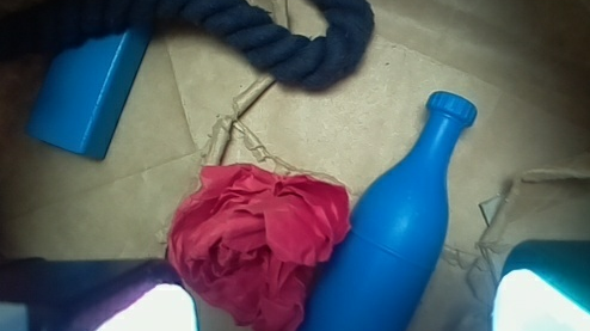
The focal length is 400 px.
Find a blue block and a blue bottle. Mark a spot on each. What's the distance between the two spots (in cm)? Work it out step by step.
Blue block: pixel (90, 78), depth ≈ 15.3 cm
Blue bottle: pixel (363, 301), depth ≈ 11.8 cm
Difference in the image plane ≈ 12.8 cm
Depth difference = 15.3 - 11.8 = 3.5 cm
Straight-line distance = √(difference in the image plane² + depth difference²) = √(12.8² + 3.5²) = 13.3 cm
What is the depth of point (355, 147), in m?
0.156
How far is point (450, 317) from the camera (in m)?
0.142
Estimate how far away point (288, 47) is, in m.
0.151
